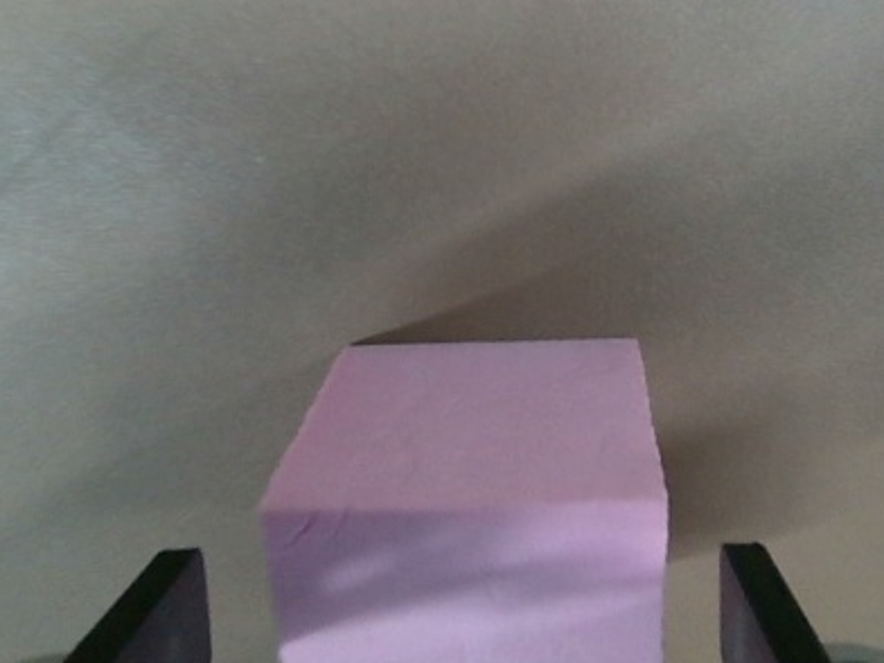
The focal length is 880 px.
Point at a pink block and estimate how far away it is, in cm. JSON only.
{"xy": [465, 508], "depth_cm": 12.8}
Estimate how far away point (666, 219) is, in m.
0.176
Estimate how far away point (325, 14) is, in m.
0.165
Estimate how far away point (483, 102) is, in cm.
17.0
